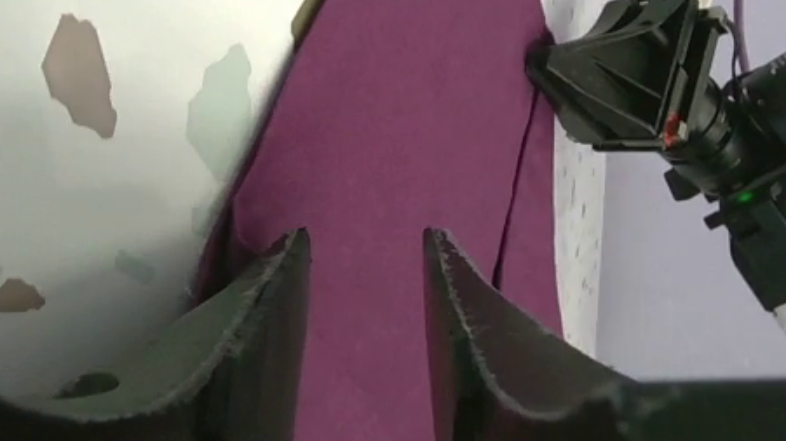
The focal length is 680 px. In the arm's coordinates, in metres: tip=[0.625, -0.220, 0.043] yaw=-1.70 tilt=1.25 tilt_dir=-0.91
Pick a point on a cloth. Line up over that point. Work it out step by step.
Cloth: pixel (406, 126)
Where the gripper would land: (276, 222)
Gap right in the image ≈ 0.075 m
Gap up in the image ≈ 0.016 m
Image right, in the arm's axes = (cos(yaw), sin(yaw)) = (cos(-1.70), sin(-1.70)) = (-0.129, -0.992)
Image up, in the arm's axes = (-sin(yaw), cos(yaw)) = (0.992, -0.129)
Move = gap right × image right + gap up × image up = 0.075 × (-0.129, -0.992) + 0.016 × (0.992, -0.129) = (0.006, -0.076) m
Target = tip + move = (0.625, -0.220) + (0.006, -0.076) = (0.631, -0.296) m
Length of the move = √(0.006² + (-0.076)²) = 0.076 m
Lined up before moving (within 0.02 m)? 0.076 ≥ 0.02, so no
